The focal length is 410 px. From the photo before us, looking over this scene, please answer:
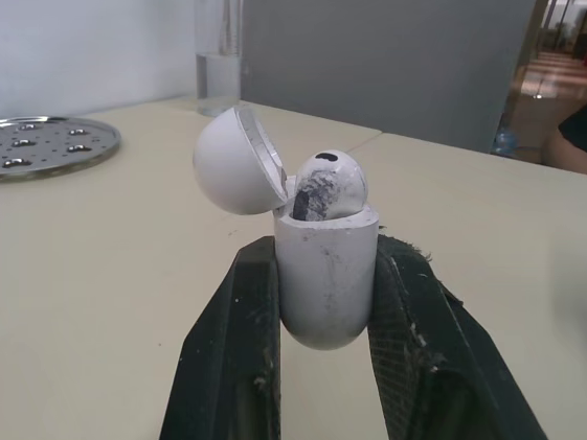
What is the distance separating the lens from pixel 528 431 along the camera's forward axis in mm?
54

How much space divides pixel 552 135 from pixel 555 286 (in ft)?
2.386

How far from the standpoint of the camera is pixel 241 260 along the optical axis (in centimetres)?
7.9

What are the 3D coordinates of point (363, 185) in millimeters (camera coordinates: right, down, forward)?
(14, -7, 80)

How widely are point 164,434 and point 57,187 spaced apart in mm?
411

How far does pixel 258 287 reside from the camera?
7.1cm

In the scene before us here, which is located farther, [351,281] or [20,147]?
[20,147]

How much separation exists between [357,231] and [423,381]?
2.7 cm

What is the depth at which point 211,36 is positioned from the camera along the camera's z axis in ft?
2.065

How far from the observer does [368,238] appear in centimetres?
7.7

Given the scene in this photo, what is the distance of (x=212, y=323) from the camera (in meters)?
0.067

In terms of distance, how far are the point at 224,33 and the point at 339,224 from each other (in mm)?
638

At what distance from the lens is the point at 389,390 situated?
0.073 meters

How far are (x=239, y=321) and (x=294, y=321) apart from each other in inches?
0.78

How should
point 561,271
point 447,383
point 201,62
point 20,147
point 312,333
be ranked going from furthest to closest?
point 201,62 > point 20,147 > point 561,271 > point 312,333 > point 447,383

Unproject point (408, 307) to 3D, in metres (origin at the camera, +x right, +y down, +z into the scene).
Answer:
(0.019, 0.014, 0.067)

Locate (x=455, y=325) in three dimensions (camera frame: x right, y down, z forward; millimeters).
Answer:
(26, 17, 66)

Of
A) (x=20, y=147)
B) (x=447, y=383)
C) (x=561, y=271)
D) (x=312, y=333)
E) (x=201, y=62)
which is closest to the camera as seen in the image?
(x=447, y=383)

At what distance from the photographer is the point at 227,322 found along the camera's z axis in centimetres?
6.6

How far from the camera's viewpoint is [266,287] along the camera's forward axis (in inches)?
2.80

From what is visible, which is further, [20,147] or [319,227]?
[20,147]

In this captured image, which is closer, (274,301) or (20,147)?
(274,301)

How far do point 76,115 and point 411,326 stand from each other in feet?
2.293
